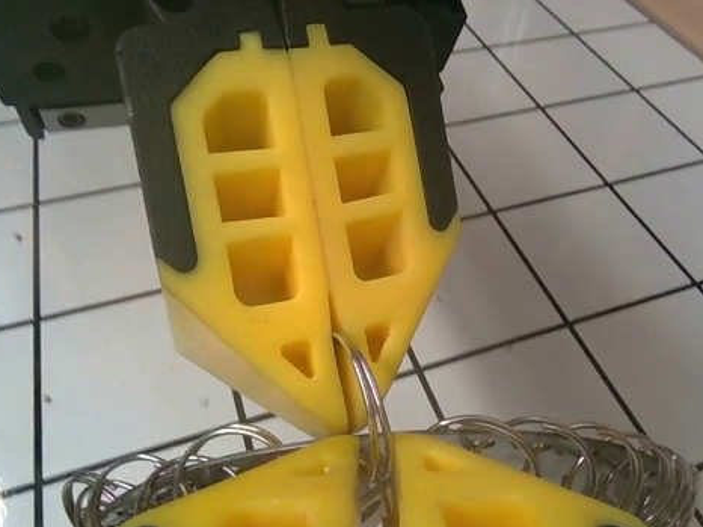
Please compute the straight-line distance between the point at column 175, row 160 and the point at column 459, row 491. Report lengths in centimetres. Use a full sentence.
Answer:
The point at column 175, row 160 and the point at column 459, row 491 are 6.1 cm apart.
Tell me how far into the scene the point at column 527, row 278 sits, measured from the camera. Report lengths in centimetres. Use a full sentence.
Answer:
The scene depth at the point at column 527, row 278 is 38.3 cm.
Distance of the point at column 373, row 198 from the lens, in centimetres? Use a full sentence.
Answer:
From where the picture was taken, the point at column 373, row 198 is about 9.9 cm away.
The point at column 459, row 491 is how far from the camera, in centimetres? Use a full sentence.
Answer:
The photo places the point at column 459, row 491 at a depth of 7.2 cm.
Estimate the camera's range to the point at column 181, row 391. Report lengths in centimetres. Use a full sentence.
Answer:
The point at column 181, row 391 lies at roughly 32.4 cm from the camera.
